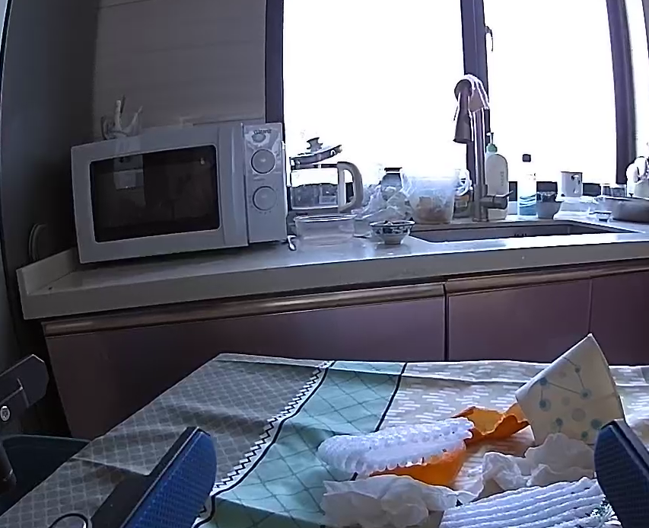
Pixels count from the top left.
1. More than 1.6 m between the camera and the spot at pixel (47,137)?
no
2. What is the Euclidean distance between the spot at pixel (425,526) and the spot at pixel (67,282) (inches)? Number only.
30.3
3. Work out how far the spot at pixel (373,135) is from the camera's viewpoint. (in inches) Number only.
56.9
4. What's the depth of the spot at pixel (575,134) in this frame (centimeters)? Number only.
158.8
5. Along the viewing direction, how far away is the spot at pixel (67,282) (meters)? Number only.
0.783
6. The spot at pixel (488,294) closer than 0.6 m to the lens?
no
